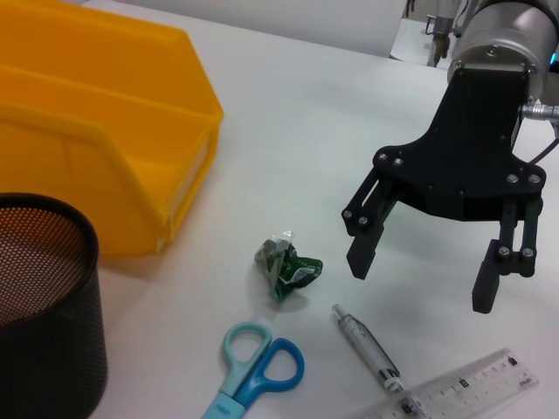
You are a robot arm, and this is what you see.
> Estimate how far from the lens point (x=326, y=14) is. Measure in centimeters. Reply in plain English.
That's 69.1 cm.
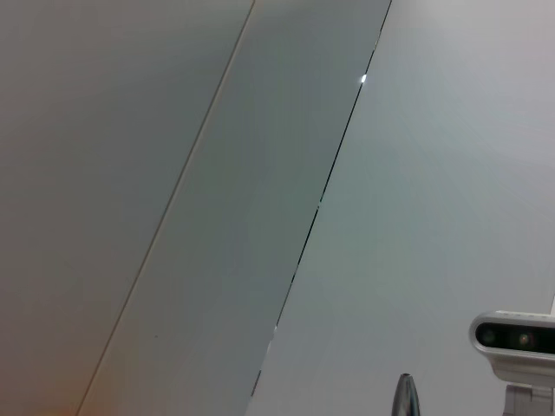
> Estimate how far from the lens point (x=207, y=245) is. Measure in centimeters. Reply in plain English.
That's 67.6 cm.
